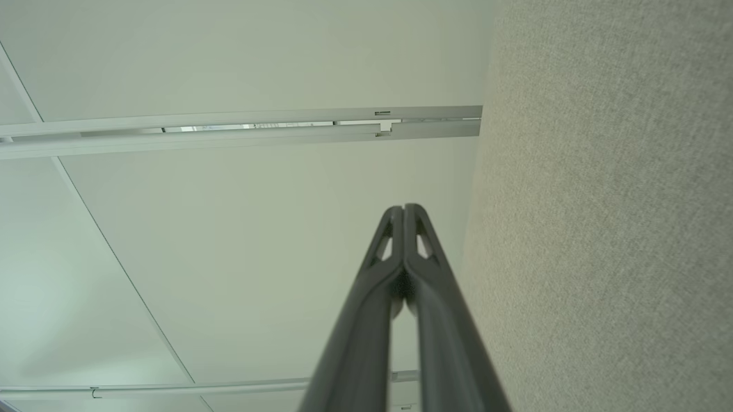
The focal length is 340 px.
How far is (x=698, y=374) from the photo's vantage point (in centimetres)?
13.4

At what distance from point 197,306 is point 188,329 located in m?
0.114

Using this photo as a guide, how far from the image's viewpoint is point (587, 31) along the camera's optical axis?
0.189 metres

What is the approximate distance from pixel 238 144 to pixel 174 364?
33.66 inches

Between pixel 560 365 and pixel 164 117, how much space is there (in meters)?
0.821

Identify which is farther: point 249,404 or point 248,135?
point 249,404

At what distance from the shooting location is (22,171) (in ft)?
2.643

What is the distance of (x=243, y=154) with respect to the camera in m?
0.788

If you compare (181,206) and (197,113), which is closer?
(197,113)

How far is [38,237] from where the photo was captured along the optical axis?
904 mm

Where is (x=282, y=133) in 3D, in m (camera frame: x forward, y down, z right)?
(0.758, -0.159, -0.184)

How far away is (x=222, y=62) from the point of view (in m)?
0.699

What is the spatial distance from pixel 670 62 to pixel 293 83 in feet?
2.242

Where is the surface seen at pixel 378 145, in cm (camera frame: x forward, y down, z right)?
(78.2, -13.9, 2.9)

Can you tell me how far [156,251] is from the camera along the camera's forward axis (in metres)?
0.928

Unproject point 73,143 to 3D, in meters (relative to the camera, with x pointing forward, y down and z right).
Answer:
(0.757, -0.135, -0.630)

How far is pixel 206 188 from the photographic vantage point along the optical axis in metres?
0.831

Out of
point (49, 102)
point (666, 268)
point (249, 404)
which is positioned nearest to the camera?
point (666, 268)

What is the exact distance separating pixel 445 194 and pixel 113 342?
1124 millimetres

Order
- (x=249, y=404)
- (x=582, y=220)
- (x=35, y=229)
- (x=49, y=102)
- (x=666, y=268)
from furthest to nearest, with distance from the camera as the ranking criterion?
(x=249, y=404)
(x=35, y=229)
(x=49, y=102)
(x=582, y=220)
(x=666, y=268)

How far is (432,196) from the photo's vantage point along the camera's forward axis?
0.858m

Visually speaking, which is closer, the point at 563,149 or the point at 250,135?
the point at 563,149

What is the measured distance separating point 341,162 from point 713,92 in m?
0.716
